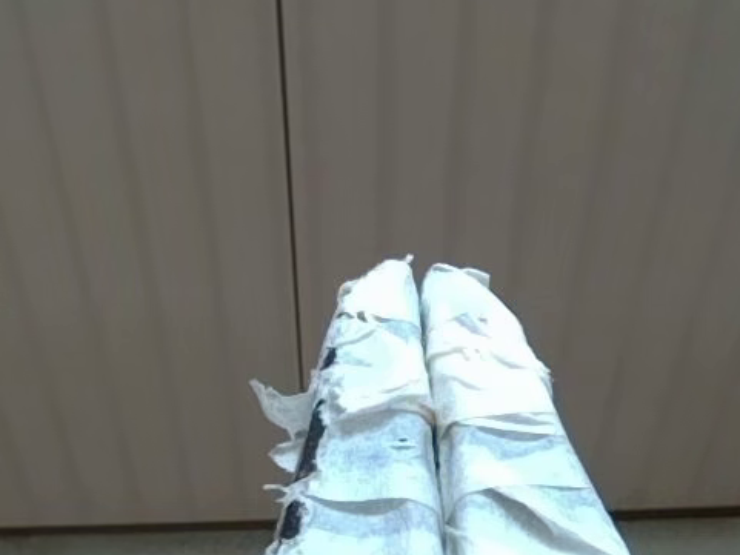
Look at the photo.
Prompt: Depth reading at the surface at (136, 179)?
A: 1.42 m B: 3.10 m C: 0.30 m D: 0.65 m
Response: D

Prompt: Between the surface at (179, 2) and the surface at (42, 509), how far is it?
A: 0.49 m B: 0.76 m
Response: A

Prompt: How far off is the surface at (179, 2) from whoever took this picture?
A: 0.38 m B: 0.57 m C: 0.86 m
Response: B

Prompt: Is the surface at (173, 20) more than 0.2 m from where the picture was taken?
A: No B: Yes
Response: B

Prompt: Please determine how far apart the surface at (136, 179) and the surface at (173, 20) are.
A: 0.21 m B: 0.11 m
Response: B

